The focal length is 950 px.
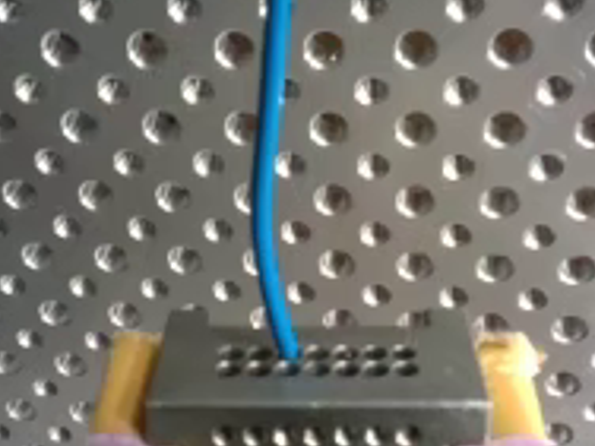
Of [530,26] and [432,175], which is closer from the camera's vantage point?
[530,26]

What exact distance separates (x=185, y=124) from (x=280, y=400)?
4.82 inches

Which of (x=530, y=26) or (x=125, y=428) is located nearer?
(x=125, y=428)

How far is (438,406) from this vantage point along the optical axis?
0.11 m

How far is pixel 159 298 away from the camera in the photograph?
258mm

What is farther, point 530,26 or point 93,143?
point 93,143

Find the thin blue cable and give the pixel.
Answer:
[276,93]

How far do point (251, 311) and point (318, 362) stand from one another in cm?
14.0

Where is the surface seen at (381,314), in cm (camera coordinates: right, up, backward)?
(2.2, -2.4, -25.2)

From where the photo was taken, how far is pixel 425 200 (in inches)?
9.14

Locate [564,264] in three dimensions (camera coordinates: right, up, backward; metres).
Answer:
(0.067, -0.010, -0.238)

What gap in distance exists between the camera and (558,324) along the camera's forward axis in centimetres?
25.0

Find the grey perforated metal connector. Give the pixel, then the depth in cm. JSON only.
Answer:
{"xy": [314, 409], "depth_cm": 11.2}

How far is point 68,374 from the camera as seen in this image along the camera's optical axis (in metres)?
0.28

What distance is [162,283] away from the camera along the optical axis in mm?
259

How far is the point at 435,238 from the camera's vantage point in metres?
0.23

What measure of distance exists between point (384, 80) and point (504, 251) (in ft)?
0.18

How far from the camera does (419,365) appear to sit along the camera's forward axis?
11.7 centimetres

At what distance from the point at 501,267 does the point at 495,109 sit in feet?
0.15
